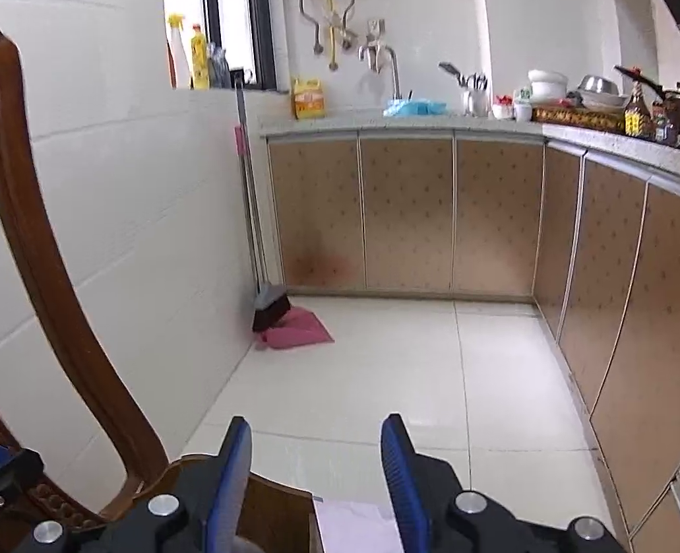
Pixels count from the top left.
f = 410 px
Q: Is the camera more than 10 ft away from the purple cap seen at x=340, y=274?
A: not in view
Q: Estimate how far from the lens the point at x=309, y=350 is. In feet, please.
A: 4.9 ft
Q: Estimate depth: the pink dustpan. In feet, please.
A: 5.0 ft
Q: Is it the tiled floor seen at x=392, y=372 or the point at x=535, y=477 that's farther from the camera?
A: the tiled floor seen at x=392, y=372
